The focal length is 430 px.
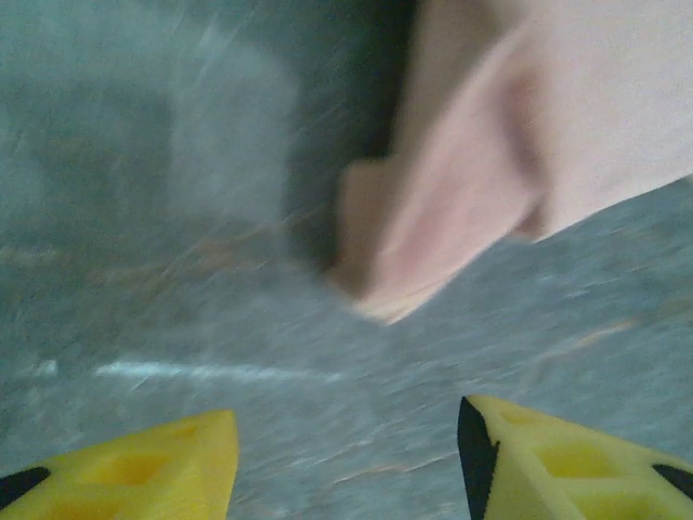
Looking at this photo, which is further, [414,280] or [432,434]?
[432,434]

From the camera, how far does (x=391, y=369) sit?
16.4 cm

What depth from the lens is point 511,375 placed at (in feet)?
0.657

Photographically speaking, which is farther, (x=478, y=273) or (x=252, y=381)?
(x=478, y=273)

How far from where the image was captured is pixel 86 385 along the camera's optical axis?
11.5cm

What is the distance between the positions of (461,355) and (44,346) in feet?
0.484

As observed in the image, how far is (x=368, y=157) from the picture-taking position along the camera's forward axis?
0.451 ft

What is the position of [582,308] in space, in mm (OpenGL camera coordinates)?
(121, -24, -213)

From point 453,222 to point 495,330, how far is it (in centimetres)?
7.7

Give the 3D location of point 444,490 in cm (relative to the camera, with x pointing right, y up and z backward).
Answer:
(4.8, -10.8, -19.8)

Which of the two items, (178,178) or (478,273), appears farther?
(478,273)

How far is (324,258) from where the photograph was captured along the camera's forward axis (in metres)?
0.139

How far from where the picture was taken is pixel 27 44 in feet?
0.304

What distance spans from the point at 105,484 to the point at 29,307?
0.215 ft

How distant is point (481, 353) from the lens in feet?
0.610

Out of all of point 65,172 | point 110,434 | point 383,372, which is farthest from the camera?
point 383,372

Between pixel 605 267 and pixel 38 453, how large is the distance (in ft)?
0.797

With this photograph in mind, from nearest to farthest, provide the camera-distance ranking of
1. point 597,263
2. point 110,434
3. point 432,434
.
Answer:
point 110,434 < point 432,434 < point 597,263

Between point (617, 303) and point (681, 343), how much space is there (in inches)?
3.64

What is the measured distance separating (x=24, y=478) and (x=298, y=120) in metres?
0.102

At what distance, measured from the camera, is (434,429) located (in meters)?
0.185

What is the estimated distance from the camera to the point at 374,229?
0.127 m

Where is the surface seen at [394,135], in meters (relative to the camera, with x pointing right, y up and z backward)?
(0.018, 0.041, -0.140)
